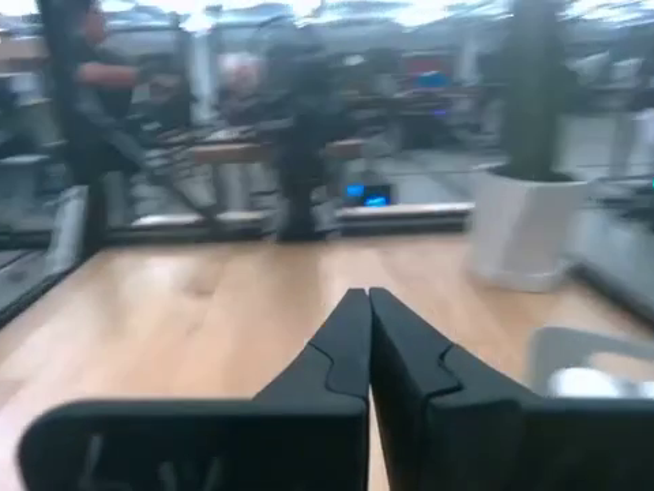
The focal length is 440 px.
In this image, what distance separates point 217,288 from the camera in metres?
0.594

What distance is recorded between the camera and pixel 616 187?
3535 mm

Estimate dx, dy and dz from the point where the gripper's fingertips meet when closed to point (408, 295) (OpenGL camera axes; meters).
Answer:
(0.093, -0.044, -0.450)

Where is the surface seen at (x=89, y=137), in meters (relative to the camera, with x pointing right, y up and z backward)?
(-0.383, 0.174, -0.705)

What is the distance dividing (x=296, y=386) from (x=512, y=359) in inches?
16.34

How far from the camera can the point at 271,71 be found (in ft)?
1.890

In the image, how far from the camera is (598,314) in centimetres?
49.6

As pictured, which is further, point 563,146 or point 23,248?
point 23,248

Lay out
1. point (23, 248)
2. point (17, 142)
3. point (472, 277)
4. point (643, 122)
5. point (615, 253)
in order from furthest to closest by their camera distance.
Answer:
point (643, 122) > point (615, 253) > point (17, 142) > point (23, 248) > point (472, 277)

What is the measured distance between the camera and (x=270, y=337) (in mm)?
474

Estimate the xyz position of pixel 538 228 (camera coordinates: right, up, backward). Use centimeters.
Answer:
(25.0, 2.0, -52.2)

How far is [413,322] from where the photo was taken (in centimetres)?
8.6

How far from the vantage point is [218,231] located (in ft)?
2.514

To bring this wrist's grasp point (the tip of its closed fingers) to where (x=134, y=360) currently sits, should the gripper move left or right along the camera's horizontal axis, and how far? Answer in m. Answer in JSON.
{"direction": "left", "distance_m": 0.202}

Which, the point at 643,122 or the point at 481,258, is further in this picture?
the point at 643,122

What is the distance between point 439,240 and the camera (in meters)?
0.744

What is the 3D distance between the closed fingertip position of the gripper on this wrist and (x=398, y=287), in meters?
0.482

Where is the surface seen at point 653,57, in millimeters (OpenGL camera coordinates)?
(2339, 1342, -3150)

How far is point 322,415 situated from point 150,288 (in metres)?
0.618

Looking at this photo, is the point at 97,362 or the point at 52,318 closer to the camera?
the point at 97,362

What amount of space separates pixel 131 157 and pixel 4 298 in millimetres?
283

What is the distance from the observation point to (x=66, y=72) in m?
0.665

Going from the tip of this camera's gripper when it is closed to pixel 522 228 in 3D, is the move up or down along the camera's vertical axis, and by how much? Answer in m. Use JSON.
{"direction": "up", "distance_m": 0.039}

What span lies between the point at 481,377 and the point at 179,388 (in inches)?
14.97

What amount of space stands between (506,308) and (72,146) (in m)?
0.684

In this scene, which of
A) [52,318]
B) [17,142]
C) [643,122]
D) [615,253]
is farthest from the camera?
[643,122]

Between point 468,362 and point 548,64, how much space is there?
52.5 centimetres
